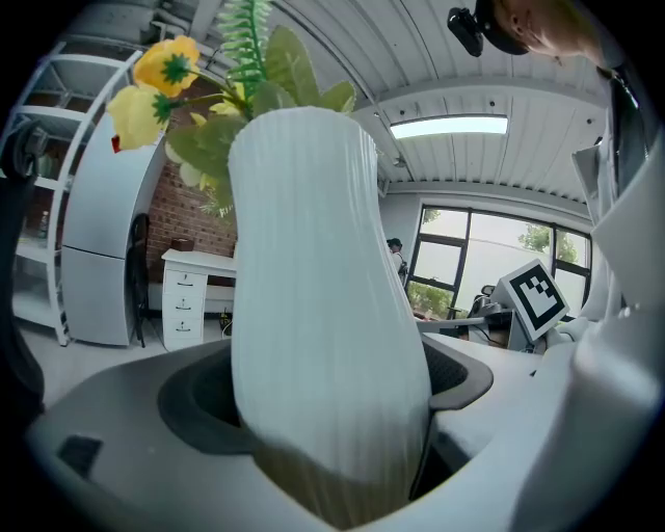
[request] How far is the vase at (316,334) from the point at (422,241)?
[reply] Roughly 342.7 cm in a straight line.
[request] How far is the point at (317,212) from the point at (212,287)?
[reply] Roughly 188.3 cm in a straight line.
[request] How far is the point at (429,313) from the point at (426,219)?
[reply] Roughly 187.6 cm in a straight line.
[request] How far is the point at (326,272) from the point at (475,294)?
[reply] Roughly 329.7 cm in a straight line.
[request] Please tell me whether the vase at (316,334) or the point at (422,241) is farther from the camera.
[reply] The point at (422,241) is farther.
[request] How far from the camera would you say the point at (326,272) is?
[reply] 6.2 cm, roughly.
